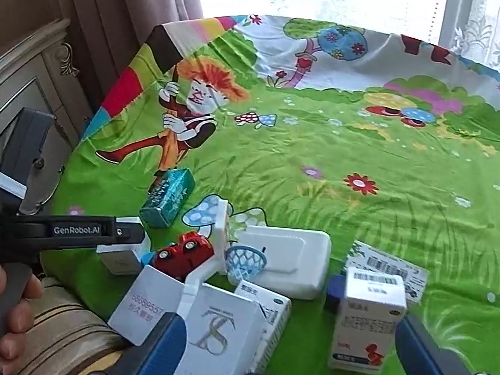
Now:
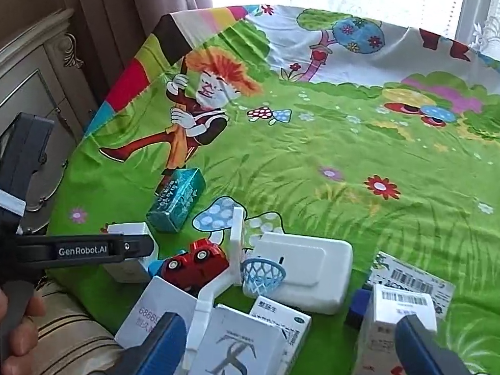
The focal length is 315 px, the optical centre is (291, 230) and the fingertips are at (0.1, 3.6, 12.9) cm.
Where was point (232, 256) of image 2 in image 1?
[217, 244]
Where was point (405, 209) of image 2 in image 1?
[383, 203]
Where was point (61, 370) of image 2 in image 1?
[56, 352]
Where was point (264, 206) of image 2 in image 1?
[249, 203]
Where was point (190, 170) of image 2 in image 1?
[181, 170]
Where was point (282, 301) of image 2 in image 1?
[263, 285]
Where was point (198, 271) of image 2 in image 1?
[186, 261]
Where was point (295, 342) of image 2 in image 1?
[274, 321]
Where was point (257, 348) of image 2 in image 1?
[236, 321]
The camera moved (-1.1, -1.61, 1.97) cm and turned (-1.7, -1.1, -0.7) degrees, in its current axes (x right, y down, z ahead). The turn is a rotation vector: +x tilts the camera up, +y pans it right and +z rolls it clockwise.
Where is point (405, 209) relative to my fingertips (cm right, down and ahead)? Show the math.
Same point in image 1: (383, 203)
Lens distortion: too large to triangulate
Estimated depth ≈ 31.3 cm
Right of the camera ≈ 12.0 cm
Down from the camera ≈ -2.2 cm
From the fingertips = (right, down, depth) - fingertips = (12.0, -2.2, 31.3) - (0.1, 3.6, 12.9) = (11.9, -5.8, 18.4) cm
Between the fingers? no
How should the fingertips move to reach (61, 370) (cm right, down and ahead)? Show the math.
Same point in image 1: (56, 352)
Lens distortion: too large to triangulate
Estimated depth ≈ 17.0 cm
Right of the camera ≈ -17.2 cm
Down from the camera ≈ 10.5 cm
From the fingertips = (right, down, depth) - fingertips = (-17.2, 10.5, 17.0) - (0.1, 3.6, 12.9) = (-17.3, 6.9, 4.1) cm
Between the fingers? no
